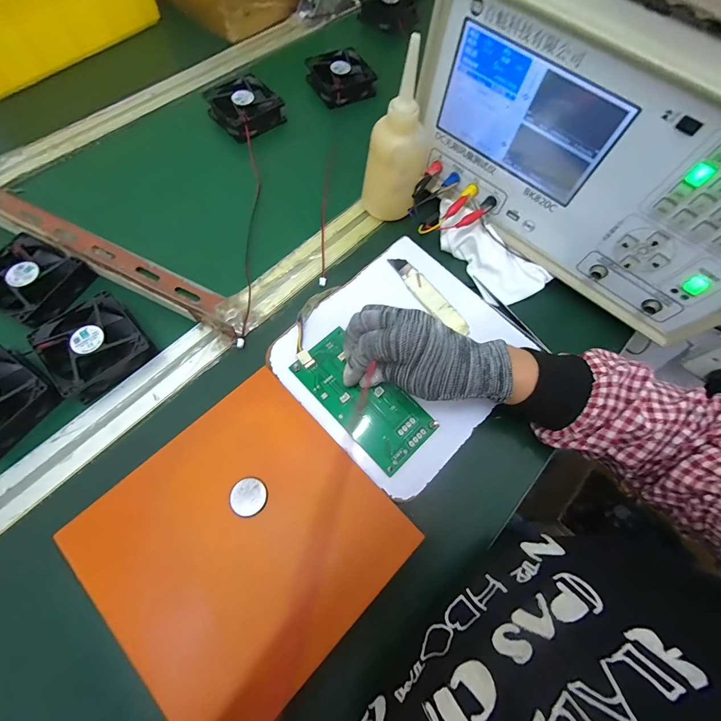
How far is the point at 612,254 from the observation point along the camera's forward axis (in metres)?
0.329

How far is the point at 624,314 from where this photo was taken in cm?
35.7

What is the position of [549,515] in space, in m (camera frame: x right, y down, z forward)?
(0.458, 0.377, 0.826)

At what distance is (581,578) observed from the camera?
8.60 inches

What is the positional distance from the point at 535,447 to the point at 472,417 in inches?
3.19

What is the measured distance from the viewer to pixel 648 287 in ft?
1.076

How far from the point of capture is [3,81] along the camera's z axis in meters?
0.437

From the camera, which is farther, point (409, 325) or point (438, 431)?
point (438, 431)

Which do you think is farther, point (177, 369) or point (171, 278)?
point (171, 278)

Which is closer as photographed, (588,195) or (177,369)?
(177,369)

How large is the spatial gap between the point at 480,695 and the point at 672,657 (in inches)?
3.89

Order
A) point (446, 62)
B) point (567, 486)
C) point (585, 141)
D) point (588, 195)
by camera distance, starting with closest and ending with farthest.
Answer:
1. point (585, 141)
2. point (446, 62)
3. point (588, 195)
4. point (567, 486)

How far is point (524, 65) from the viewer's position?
27.6 cm

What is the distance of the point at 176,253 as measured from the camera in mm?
453

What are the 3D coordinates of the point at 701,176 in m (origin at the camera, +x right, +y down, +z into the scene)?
(0.247, -0.133, 0.246)

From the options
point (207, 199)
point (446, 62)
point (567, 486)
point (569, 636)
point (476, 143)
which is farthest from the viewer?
point (567, 486)

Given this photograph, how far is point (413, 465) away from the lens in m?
0.297

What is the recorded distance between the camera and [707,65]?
22.1cm

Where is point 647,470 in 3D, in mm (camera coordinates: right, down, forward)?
(249, 96, 295)

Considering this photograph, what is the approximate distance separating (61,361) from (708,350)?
76.6cm

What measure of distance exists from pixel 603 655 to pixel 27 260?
547 millimetres

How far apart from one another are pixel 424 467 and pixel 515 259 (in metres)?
0.256

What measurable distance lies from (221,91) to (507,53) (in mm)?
371
